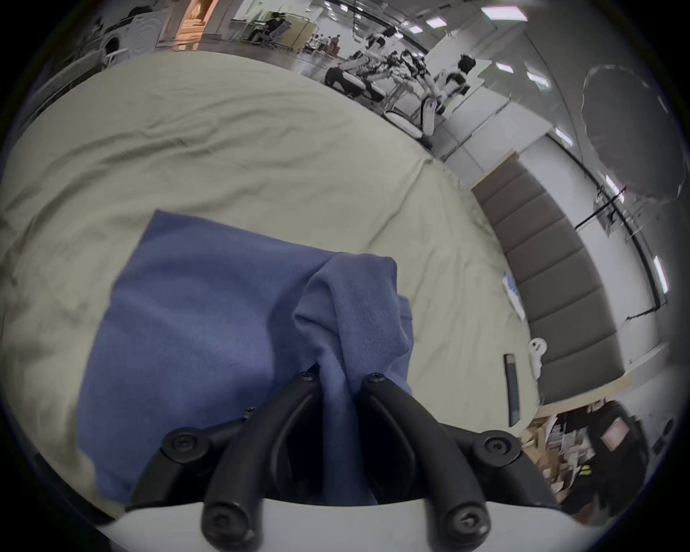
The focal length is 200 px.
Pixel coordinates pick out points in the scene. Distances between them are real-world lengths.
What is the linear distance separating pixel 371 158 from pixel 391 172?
5.1 cm

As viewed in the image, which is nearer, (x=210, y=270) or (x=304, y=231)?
(x=210, y=270)

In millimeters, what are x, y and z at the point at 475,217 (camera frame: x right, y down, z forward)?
(487, -223, 643)

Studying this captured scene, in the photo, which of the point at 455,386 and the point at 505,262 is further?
the point at 505,262

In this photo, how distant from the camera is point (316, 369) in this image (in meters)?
0.096

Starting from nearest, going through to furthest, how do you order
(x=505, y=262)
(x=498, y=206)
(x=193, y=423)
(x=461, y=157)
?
1. (x=193, y=423)
2. (x=505, y=262)
3. (x=498, y=206)
4. (x=461, y=157)

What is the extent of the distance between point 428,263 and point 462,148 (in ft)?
10.744

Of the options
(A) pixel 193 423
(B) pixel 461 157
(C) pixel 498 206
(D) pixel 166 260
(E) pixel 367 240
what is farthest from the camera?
(B) pixel 461 157

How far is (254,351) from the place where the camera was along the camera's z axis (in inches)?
4.09

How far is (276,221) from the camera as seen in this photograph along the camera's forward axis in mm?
176

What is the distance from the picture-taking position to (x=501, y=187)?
0.753 m

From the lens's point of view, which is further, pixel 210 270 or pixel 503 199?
pixel 503 199

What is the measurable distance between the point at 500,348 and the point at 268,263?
0.449m

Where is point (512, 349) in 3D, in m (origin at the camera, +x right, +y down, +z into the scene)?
(0.400, 0.173, 0.362)

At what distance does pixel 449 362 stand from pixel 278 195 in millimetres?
278

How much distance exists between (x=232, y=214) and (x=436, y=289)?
26.1cm

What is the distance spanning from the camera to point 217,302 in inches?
4.12

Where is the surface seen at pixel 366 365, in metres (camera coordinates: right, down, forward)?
(0.010, 0.044, 0.095)

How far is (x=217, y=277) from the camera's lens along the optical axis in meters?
0.109

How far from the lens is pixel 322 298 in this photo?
0.373ft

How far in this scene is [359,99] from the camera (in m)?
2.707

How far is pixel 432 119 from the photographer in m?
1.742

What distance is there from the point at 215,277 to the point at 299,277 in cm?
5.5
